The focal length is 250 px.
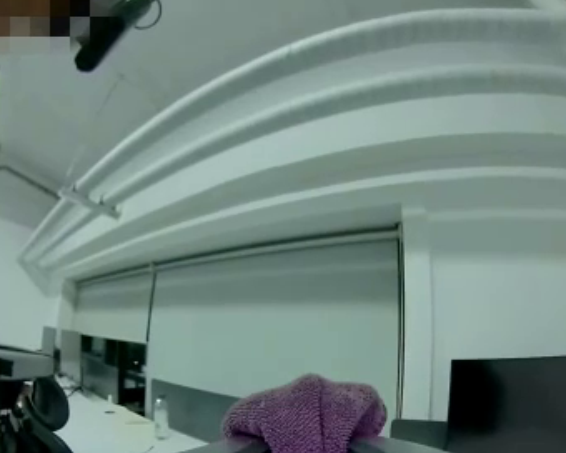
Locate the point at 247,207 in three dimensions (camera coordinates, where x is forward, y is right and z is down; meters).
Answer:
(1.371, -0.188, -0.103)

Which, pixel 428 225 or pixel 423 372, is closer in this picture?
pixel 423 372

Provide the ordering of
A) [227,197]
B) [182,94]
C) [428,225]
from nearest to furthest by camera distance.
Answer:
[428,225], [227,197], [182,94]

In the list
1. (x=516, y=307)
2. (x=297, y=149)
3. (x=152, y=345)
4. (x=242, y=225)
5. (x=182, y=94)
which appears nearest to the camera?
(x=516, y=307)

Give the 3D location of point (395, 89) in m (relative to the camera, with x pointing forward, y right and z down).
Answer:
(0.764, 0.340, -0.459)

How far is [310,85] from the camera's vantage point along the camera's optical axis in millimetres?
1438

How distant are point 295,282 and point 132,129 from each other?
2432 millimetres

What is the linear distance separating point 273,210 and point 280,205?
0.04m

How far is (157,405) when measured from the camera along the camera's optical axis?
0.89 metres

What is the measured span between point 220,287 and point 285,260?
1.502ft

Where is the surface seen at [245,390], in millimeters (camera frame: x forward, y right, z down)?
(1127, -220, 842)

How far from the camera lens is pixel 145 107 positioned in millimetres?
2302

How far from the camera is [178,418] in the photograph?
941 mm

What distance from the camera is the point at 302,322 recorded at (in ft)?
3.78

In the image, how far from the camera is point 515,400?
14.09 inches

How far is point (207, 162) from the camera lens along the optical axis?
59.47 inches

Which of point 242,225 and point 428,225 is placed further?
point 242,225

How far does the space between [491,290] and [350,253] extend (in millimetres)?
646

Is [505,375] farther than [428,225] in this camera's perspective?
No

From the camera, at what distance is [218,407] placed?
87.4 cm

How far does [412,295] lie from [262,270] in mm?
834

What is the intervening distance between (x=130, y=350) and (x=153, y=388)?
31.80 inches

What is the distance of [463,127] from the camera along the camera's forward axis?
2.828ft
